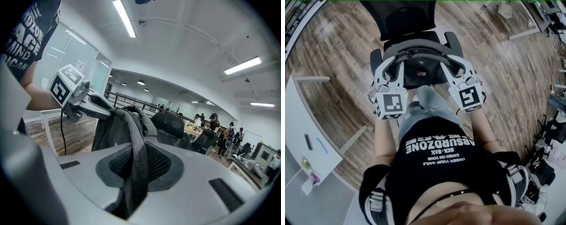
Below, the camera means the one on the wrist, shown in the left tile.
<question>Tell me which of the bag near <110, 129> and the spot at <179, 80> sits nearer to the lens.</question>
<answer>the bag near <110, 129></answer>
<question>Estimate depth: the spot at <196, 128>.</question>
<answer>187 centimetres</answer>
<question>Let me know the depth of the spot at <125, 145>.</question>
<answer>9 centimetres</answer>
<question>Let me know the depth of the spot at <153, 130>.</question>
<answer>13 centimetres</answer>
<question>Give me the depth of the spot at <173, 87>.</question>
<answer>446 centimetres</answer>
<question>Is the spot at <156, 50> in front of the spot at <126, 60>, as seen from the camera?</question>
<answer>yes</answer>
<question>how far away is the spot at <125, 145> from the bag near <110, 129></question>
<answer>8 centimetres</answer>
